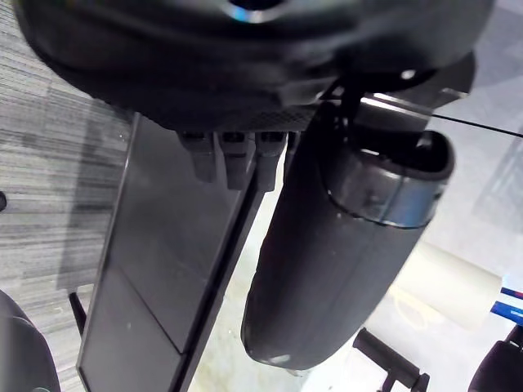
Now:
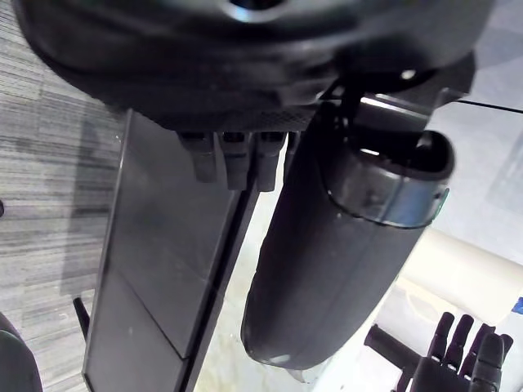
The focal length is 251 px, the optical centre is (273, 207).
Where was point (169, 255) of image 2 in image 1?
[171, 254]
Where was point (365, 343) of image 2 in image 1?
[354, 345]
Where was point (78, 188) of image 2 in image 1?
[80, 184]
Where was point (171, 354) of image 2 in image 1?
[169, 347]
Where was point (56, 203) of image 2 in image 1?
[58, 198]
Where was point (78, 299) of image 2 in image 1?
[74, 294]
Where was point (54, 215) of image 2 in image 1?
[55, 210]
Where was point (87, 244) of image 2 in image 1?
[86, 240]
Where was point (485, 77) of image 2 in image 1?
[476, 97]
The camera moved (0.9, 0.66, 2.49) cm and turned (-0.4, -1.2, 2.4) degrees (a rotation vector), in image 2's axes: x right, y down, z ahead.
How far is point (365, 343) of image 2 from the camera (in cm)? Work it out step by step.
Match in image 1: (354, 345)
Lens distortion: small
With the camera's turn undone = (354, 345) rotated by (0.4, 1.2, -2.4) degrees = (365, 340)
Disparity in y = 340 - 343 = -3 px, too small to triangulate
Depth by eye ≈ 63.9 cm
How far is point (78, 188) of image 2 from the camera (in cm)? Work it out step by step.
Match in image 1: (80, 184)
Lens distortion: small
With the camera's turn undone = (80, 184) rotated by (0.4, 1.2, -2.4) degrees = (87, 190)
Disparity in x = 87 - 78 = 9 px, too small to triangulate
Depth by eye ≈ 72.9 cm
